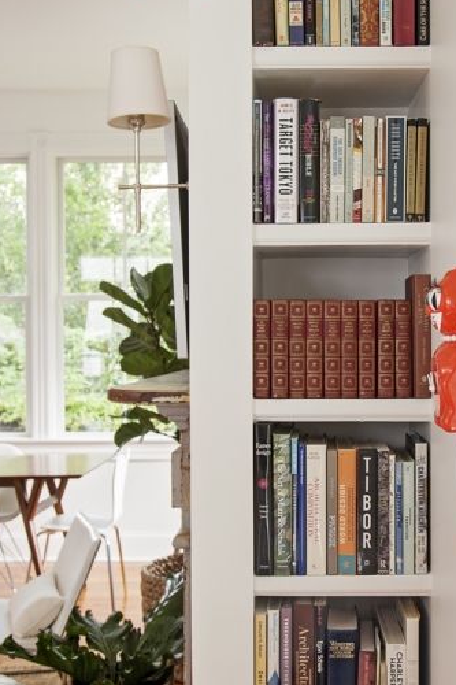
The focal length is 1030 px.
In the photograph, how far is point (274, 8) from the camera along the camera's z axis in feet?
6.29

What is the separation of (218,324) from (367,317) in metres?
0.28

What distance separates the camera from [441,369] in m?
1.25

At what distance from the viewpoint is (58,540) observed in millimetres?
6331

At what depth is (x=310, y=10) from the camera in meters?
1.92

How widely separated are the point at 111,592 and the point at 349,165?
11.7ft

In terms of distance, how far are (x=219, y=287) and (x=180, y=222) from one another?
1.13ft

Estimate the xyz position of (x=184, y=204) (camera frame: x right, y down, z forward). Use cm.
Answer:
(-10, -31, 236)

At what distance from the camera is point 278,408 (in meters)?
1.89

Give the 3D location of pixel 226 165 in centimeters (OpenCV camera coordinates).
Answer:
(0, -32, 187)

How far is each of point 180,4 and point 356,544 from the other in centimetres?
338

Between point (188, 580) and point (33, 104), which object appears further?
point (33, 104)

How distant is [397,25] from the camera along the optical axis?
6.24 feet

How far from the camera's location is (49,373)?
6288 mm

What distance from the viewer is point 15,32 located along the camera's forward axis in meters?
5.12

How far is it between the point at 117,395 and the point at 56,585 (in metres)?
1.29

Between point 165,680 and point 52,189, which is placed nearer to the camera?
point 165,680

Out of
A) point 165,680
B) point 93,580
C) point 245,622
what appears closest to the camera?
point 245,622

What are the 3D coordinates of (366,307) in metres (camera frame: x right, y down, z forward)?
(0.26, -0.07, 1.93)

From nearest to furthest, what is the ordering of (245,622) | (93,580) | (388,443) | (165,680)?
(245,622)
(388,443)
(165,680)
(93,580)

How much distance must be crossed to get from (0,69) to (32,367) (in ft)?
5.69

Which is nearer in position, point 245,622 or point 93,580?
point 245,622

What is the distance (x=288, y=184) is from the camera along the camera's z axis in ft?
6.24
